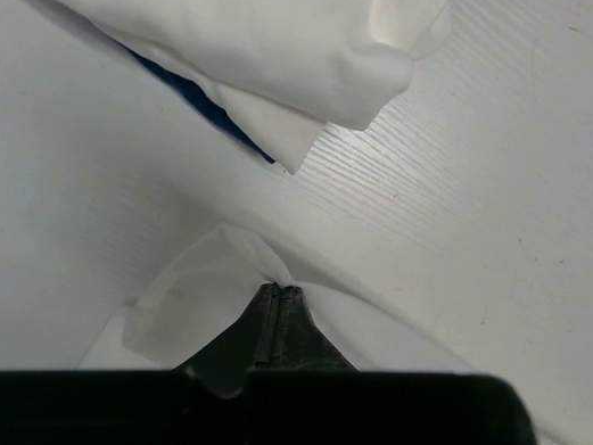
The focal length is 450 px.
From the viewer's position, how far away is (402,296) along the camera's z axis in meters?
0.293

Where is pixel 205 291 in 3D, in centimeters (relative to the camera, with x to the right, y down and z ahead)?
(-5.5, 4.2, 26.9)

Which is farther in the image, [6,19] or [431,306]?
[431,306]

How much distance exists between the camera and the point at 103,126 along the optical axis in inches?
9.75

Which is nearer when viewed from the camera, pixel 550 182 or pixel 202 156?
pixel 202 156

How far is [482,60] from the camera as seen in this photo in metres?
0.271

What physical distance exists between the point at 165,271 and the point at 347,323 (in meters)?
0.119

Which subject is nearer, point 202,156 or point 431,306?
point 202,156

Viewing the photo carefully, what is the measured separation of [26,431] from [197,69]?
0.184 meters

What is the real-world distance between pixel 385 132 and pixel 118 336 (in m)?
0.204

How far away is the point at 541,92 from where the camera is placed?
280mm

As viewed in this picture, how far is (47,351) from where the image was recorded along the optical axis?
0.266 m

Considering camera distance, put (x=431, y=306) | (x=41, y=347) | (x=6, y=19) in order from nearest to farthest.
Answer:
(x=6, y=19) → (x=41, y=347) → (x=431, y=306)

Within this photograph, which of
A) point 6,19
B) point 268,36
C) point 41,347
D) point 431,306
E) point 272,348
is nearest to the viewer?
point 272,348

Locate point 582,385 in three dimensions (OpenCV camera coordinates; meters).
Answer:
(0.216, 0.123, 0.327)

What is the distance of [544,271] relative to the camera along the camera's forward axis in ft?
1.001

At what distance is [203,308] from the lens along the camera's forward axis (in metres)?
0.272

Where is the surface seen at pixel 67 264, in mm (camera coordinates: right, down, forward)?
(-134, 25, 259)

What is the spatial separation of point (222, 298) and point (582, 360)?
0.268 metres

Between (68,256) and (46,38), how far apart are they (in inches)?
4.64

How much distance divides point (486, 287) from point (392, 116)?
0.437 feet

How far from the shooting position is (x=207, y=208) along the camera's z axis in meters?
0.265

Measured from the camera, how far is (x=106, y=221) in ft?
0.846
